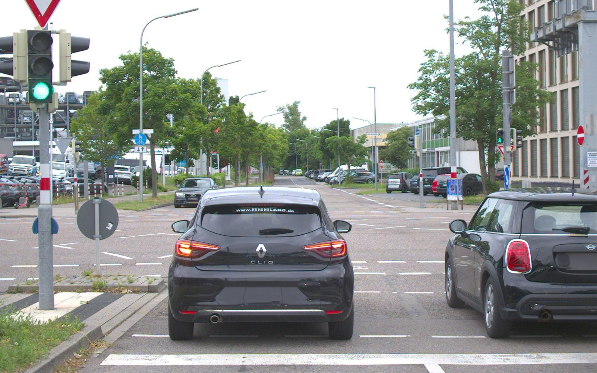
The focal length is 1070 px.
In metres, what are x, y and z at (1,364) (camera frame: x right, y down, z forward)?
(-2.11, 1.30, 7.64)

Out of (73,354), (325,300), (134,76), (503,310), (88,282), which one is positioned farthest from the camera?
(134,76)

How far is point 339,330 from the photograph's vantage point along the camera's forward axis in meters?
10.5

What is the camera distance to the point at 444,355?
9238mm

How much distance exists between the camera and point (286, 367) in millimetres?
8589

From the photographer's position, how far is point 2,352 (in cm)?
836

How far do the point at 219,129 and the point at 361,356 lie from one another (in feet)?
191

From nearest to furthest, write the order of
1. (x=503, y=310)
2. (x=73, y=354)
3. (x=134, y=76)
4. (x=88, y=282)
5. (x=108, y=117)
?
(x=73, y=354) → (x=503, y=310) → (x=88, y=282) → (x=134, y=76) → (x=108, y=117)

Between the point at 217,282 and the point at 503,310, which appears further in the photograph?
the point at 503,310

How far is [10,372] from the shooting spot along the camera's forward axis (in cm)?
754

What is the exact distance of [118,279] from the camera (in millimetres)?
14662

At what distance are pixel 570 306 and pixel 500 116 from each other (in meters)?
47.3

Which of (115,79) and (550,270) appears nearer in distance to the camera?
(550,270)

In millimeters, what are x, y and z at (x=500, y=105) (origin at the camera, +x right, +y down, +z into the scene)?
(10366, -3880, 54099)

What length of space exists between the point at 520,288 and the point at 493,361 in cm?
91

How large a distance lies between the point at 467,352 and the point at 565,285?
106 centimetres

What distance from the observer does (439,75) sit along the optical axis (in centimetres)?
5519

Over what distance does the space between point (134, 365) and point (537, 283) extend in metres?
3.61

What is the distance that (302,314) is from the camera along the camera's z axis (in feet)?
30.0

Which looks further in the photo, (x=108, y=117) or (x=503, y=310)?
(x=108, y=117)

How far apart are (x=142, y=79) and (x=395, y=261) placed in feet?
130

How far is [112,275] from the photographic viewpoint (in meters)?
15.6

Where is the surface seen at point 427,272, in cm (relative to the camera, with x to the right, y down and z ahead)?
(210, 142, 1710)
